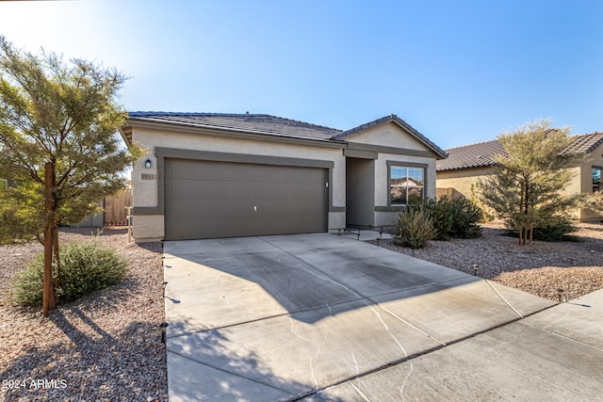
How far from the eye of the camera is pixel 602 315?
3752 mm

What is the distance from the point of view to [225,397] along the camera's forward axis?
2092mm

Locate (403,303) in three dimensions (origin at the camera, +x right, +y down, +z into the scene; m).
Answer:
(1.50, 1.51, 4.02)

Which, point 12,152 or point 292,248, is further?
point 292,248

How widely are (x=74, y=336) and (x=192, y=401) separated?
73.9 inches

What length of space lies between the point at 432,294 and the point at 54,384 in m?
4.67

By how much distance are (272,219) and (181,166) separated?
3.38 meters

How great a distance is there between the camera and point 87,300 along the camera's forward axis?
153 inches

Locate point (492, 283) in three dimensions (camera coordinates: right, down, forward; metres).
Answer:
(3.53, 1.53, 5.07)

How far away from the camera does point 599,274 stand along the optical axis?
223 inches

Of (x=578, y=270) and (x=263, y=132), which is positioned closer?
(x=578, y=270)

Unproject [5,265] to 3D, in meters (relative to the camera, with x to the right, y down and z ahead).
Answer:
(-6.50, 1.43, 6.02)

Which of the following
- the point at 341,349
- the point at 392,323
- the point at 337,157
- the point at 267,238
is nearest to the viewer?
the point at 341,349

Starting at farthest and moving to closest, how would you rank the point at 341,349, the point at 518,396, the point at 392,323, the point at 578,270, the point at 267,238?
the point at 267,238 → the point at 578,270 → the point at 392,323 → the point at 341,349 → the point at 518,396

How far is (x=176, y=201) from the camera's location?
8.34 m

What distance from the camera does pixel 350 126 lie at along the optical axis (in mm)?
11047

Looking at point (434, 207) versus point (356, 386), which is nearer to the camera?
point (356, 386)

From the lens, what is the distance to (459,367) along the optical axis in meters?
2.56

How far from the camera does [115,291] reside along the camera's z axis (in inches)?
166

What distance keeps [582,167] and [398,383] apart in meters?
18.5

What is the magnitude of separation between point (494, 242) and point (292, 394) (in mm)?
9604

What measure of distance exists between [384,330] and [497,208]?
7.97 m

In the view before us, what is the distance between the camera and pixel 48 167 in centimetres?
348
